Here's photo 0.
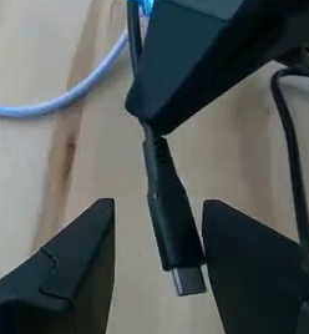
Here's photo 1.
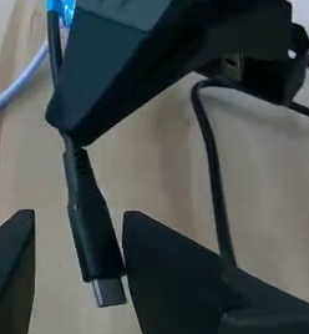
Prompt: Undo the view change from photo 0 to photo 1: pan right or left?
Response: Left.

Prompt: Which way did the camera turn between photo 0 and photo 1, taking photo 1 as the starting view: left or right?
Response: Left.

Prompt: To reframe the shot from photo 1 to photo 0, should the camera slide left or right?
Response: Left.

